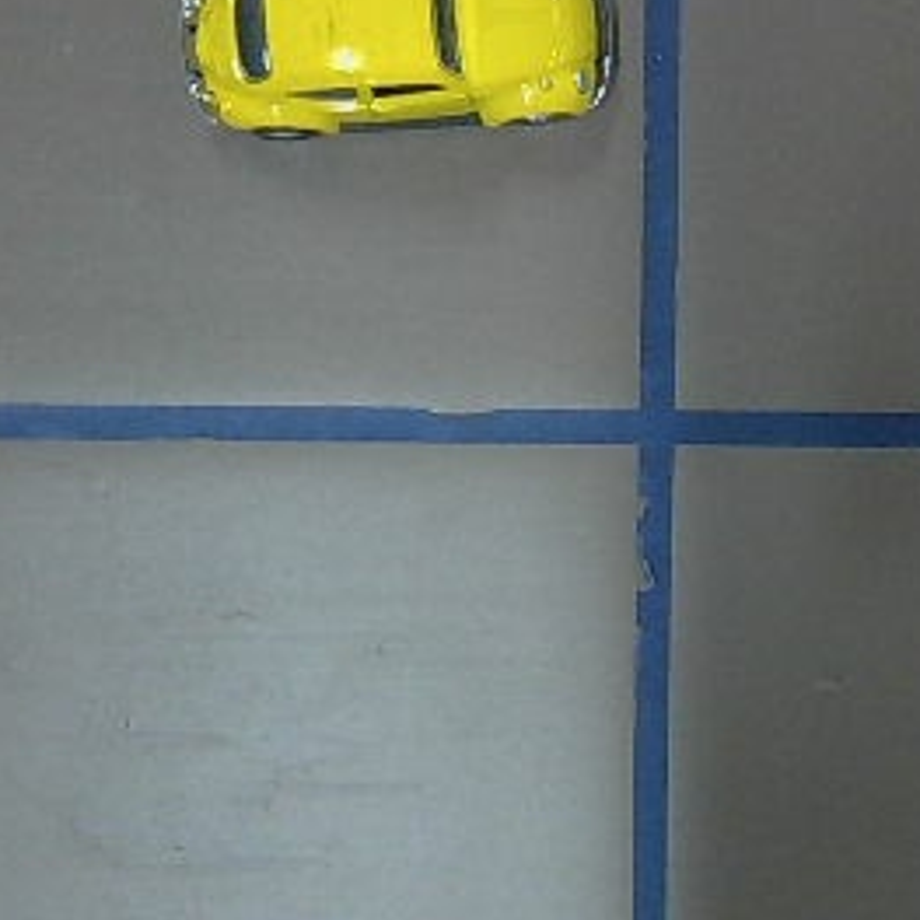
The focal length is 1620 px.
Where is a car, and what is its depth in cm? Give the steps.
Position in the image: (309, 43)
Endpoints: (187, 52), (613, 20)
Size in the image = √((613 − 187)² + (52 − 20)²) = 427 px
True size ≈ 11.3 cm
Depth = focal length × true size ÷ size in the image = 1620 × 11.3 ÷ 427 = 42.9 cm
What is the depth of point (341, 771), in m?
0.470
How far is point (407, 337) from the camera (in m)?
0.454
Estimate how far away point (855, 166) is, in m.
0.448
